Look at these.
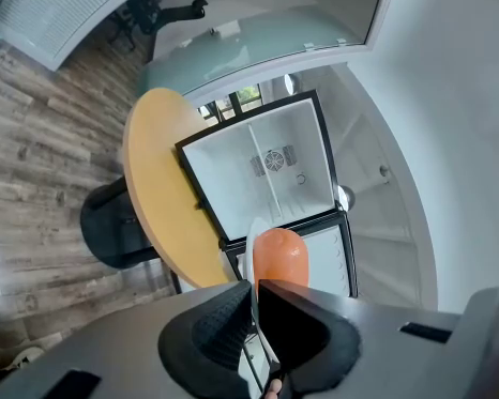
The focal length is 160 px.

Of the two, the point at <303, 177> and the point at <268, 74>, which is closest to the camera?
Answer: point at <303, 177>
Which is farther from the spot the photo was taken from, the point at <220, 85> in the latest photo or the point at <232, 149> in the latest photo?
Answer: point at <220, 85> in the latest photo
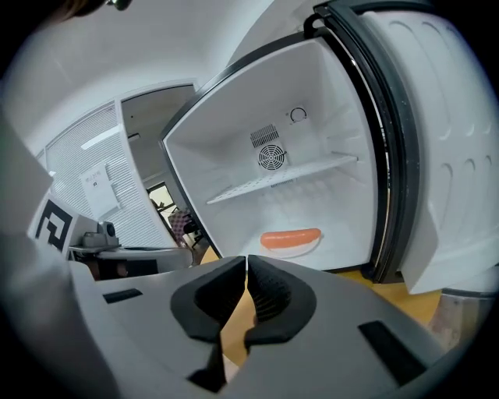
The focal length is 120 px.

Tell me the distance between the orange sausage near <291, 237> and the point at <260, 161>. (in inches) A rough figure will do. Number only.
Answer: 10
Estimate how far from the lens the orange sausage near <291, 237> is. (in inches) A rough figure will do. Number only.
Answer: 12
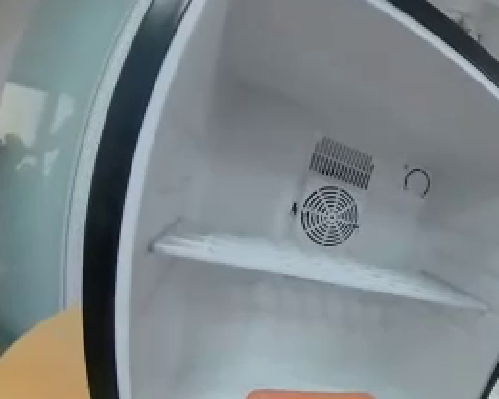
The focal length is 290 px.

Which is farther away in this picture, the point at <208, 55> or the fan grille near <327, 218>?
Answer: fan grille near <327, 218>
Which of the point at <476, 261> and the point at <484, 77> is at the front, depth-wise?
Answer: point at <484, 77>
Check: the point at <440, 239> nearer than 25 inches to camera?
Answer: Yes.
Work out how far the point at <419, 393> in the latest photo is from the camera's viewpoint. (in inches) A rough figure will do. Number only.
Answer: 12
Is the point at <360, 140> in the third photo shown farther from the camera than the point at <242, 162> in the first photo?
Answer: No.
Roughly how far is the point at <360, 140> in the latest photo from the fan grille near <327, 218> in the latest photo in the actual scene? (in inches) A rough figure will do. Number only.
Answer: 5
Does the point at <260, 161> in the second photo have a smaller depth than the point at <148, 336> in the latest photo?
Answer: No.
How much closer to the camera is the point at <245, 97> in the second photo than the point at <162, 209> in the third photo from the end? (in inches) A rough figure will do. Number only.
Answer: 7
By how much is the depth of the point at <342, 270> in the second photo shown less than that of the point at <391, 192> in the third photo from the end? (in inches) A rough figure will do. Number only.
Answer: 93
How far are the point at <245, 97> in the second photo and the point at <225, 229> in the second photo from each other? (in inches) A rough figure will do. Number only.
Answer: 14
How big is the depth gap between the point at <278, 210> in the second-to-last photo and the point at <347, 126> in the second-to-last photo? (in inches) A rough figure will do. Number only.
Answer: 12
